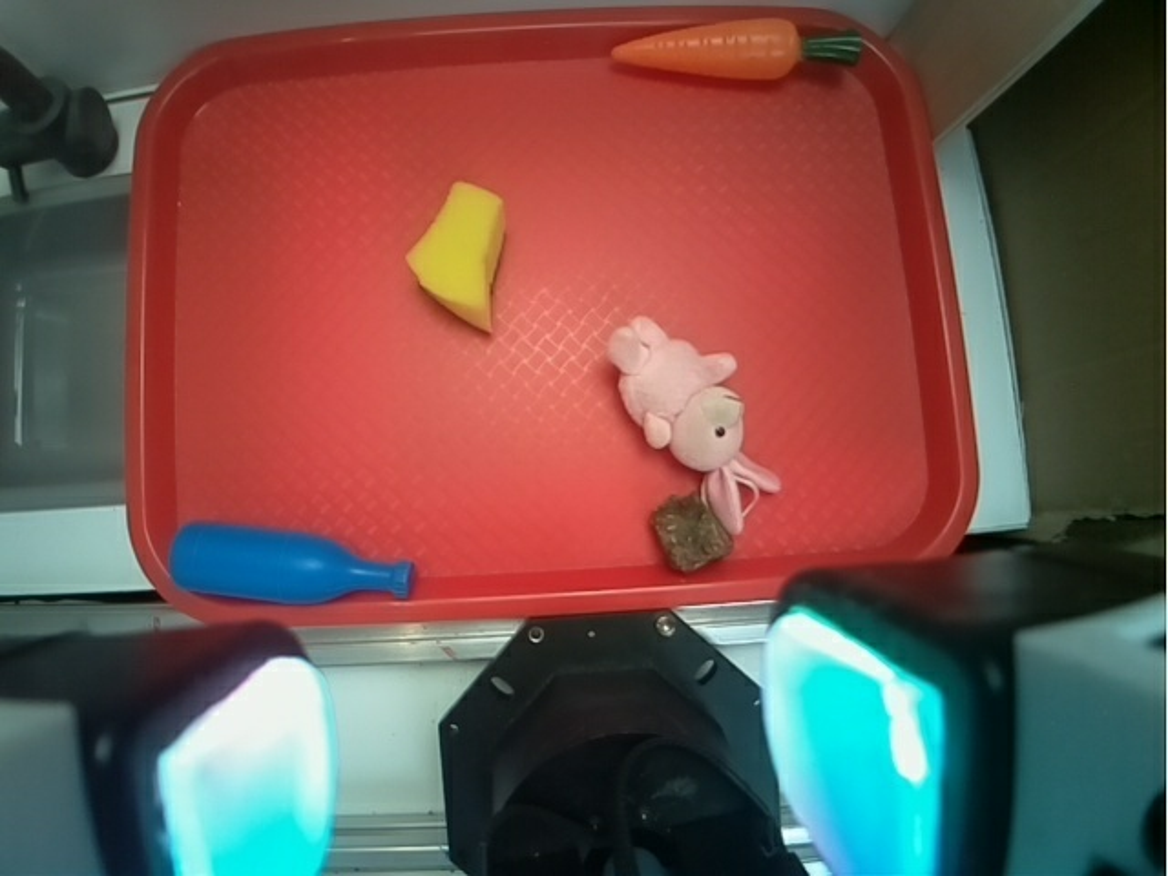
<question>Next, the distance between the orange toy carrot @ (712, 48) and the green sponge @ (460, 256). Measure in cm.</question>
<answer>Around 17.5 cm.</answer>
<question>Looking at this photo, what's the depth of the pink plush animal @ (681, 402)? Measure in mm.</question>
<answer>Around 287 mm.</answer>
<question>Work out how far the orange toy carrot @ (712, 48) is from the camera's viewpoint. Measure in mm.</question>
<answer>Around 307 mm.</answer>
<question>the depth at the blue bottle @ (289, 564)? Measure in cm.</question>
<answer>Around 27.7 cm.</answer>
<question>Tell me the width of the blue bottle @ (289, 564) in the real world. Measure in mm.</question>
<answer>Around 34 mm.</answer>
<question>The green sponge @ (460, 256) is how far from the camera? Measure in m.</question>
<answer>Around 0.298 m.</answer>
